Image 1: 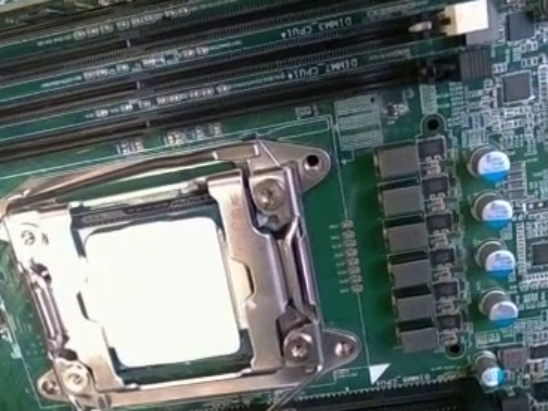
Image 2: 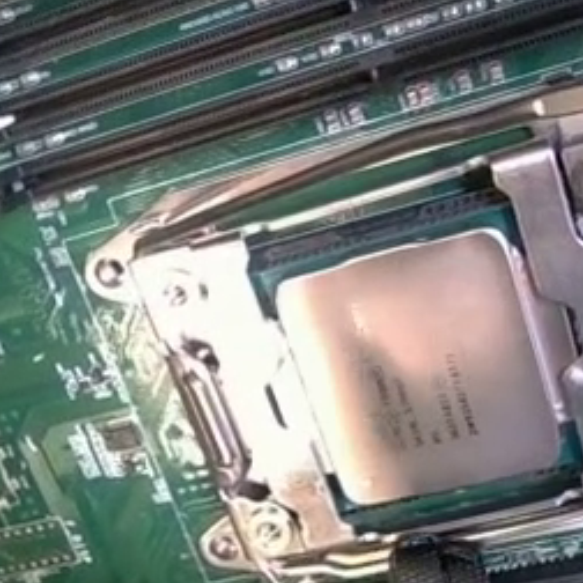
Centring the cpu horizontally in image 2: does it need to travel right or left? Left
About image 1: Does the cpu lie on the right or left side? Left
